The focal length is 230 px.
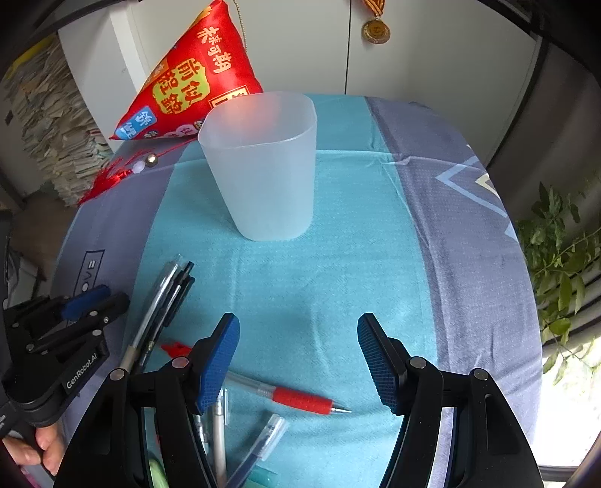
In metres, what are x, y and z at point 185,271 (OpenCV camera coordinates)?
(-0.091, 0.012, 0.171)

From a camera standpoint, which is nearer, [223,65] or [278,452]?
[278,452]

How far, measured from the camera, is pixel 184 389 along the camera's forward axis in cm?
6.4

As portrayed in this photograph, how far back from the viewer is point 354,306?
15.9cm

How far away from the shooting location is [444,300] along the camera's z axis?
0.513 ft

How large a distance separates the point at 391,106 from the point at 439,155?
134 mm

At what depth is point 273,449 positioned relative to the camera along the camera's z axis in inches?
4.43

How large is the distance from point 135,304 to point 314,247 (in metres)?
0.163

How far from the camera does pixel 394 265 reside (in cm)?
17.3

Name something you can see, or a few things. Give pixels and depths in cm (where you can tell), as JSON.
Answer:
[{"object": "plant", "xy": [560, 263]}, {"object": "frosted plastic cup", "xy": [261, 165], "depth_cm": 11.2}, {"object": "black pen", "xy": [168, 308], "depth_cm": 15.7}, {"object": "red satin pouch", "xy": [192, 79], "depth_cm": 17.2}, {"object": "red pen", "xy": [301, 400], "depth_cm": 12.4}]

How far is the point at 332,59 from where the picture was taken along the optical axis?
39.4 centimetres

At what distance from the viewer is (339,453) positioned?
0.360ft

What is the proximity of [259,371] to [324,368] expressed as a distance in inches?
1.70

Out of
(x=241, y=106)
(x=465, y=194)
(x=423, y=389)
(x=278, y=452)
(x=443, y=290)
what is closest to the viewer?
(x=423, y=389)

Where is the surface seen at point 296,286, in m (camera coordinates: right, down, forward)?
(-0.001, 0.022, 0.168)

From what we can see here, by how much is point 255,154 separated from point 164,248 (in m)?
0.138

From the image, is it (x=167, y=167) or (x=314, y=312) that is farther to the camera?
(x=167, y=167)

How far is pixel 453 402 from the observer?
0.061m
